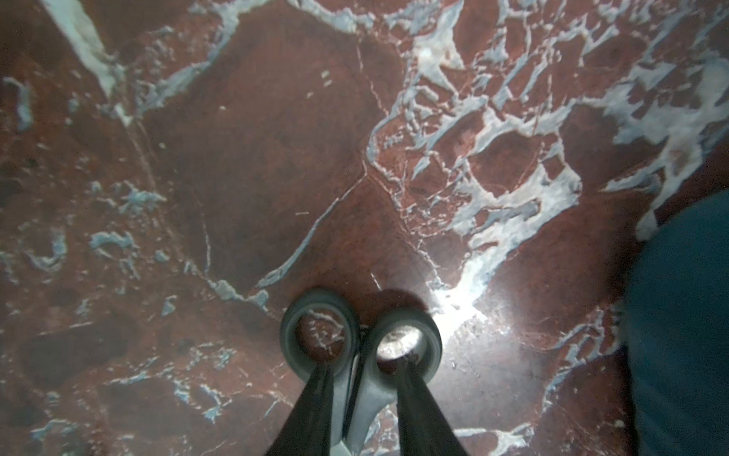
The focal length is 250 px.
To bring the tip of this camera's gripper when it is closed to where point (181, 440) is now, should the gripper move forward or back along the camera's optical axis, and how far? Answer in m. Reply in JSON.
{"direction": "forward", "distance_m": 0.020}

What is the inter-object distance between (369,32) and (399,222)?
0.206ft

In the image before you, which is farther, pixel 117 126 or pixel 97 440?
pixel 97 440

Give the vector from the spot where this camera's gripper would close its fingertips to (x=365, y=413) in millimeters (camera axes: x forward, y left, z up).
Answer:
(9, 0, -21)

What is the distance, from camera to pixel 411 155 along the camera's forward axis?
9.5 centimetres

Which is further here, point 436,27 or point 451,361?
point 451,361

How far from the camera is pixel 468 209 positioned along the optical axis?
0.099 m

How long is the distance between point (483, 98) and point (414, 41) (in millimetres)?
31

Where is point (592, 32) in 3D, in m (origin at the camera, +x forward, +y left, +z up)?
(0.089, -0.080, 0.063)

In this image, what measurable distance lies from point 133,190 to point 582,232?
17.4 centimetres

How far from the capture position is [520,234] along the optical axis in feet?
0.333

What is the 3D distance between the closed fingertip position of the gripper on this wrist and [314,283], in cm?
3.6

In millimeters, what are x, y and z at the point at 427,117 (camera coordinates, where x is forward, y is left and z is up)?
(93, -23, 37)

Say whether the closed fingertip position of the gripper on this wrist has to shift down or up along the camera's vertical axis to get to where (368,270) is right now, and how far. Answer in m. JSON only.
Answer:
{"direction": "up", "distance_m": 0.034}

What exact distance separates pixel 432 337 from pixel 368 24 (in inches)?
4.34

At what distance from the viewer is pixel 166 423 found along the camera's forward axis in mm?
114

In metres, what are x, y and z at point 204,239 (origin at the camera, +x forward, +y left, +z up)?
(0.099, 0.062, -0.005)

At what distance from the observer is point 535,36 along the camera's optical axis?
8.9 centimetres

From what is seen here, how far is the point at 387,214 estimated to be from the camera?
9.9 cm

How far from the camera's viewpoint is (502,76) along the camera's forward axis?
91 mm

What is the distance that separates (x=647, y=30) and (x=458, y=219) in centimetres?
8.8

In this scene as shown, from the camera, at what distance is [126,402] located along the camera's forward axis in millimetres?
111

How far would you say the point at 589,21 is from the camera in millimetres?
88

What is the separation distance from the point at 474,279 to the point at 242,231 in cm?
9.4
